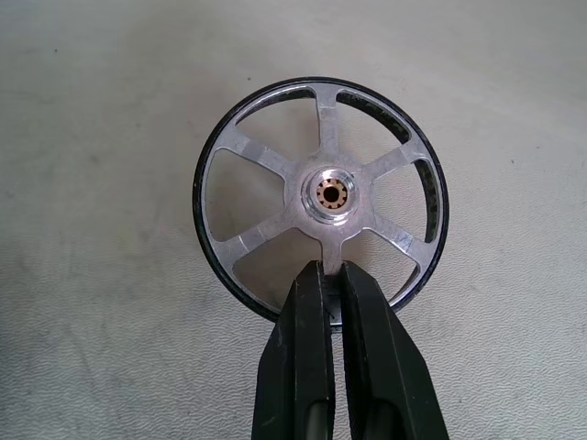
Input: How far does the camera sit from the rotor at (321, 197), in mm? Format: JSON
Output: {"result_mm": 98}
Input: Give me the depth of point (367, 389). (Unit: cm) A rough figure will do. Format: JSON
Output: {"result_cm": 6}
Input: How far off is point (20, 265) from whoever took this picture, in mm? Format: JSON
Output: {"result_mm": 112}
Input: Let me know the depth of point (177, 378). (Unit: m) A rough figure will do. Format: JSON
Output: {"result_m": 0.11}
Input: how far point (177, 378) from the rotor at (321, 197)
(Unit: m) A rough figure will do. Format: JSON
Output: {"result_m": 0.07}
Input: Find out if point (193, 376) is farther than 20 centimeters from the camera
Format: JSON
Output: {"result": false}
